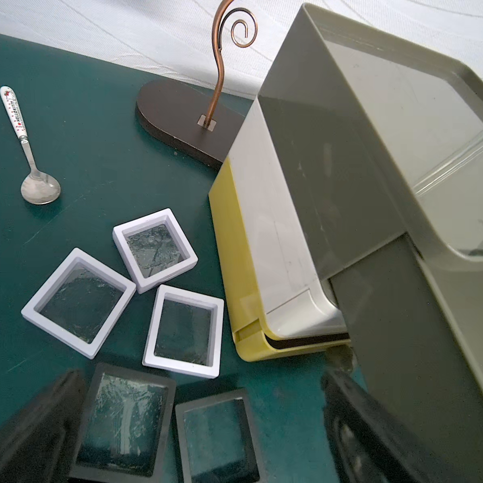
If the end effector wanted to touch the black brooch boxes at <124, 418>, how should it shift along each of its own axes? Left by 64 mm; down by 135 mm; forward by 70 mm.
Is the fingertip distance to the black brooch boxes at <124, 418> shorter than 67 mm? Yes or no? No.
